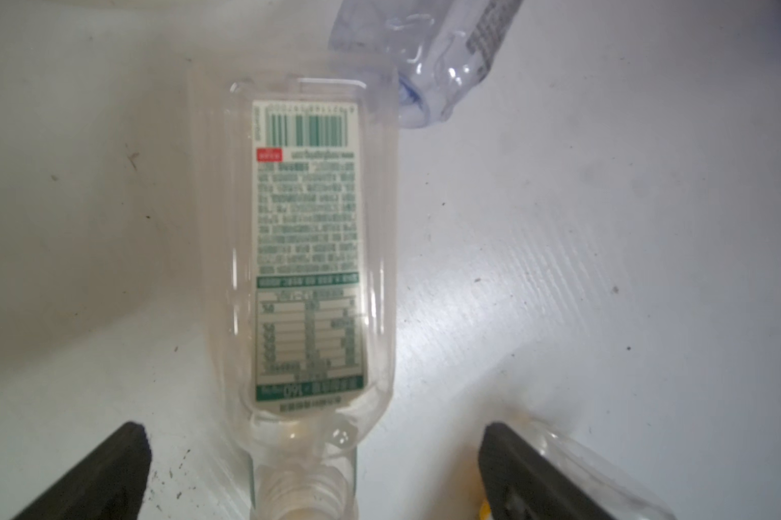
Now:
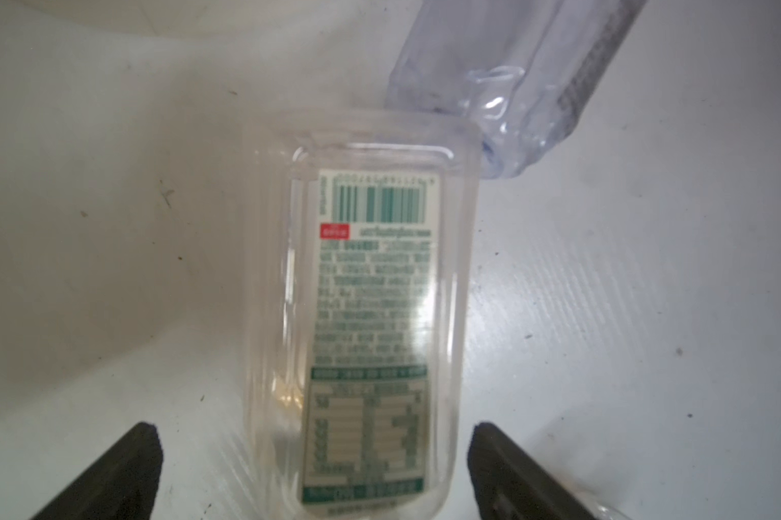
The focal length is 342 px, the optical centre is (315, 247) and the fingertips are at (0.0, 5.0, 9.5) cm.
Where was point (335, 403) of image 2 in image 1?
[280, 308]
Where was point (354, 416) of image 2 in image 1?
[297, 320]
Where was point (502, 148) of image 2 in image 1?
[423, 91]
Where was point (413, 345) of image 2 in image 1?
[345, 255]
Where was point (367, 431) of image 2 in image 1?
[309, 332]
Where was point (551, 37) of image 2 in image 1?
out of view
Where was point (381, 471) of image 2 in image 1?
[324, 369]
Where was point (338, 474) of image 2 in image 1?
[286, 373]
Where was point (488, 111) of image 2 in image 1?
[407, 55]
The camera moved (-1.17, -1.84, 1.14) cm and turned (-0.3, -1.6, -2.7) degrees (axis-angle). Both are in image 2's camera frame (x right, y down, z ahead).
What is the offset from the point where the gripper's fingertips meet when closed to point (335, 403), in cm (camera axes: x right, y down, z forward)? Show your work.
Match in image 1: (280, 308)
Lens distortion: small
Corrected for the turn = (280, 308) rotated by (0.3, 1.6, 2.7) degrees = (287, 305)
Shift in y = 305 − 403 = -98 px
Pixels from centre = 305 − 247 = 58 px
Depth = (focal length × move down − pixels from centre × move ahead) / shift = (342 × (-1.84) − 58 × 1.14) / (-98) = (-629.28 − 66.12) / (-98) = -695.4 / (-98) = 7.1 cm
Right of the camera ≈ 0.4 cm
Down from the camera ≈ 3.0 cm
From the fingertips = (right, down, depth) − fingertips = (0.4, 3.0, 7.1) − (0.0, 5.0, 9.5) = (0.4, -2.0, -2.4) cm
Is that point where the fingertips would close? no
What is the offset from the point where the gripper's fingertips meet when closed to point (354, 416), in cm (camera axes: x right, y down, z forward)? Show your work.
Match in image 1: (297, 320)
Lens distortion: small
Corrected for the turn = (297, 320) rotated by (0.3, 1.6, 2.7) degrees = (303, 317)
Shift in y = 317 − 416 = -99 px
Pixels from centre = 317 − 247 = 70 px
Depth = (focal length × move down − pixels from centre × move ahead) / shift = (342 × (-1.84) − 70 × 1.14) / (-99) = (-629.28 − 79.8) / (-99) = -709.08 / (-99) = 7.2 cm
Right of the camera ≈ 0.8 cm
Down from the camera ≈ 3.3 cm
From the fingertips = (right, down, depth) − fingertips = (0.8, 3.3, 7.2) − (0.0, 5.0, 9.5) = (0.8, -1.7, -2.3) cm
Is that point where the fingertips would close? no
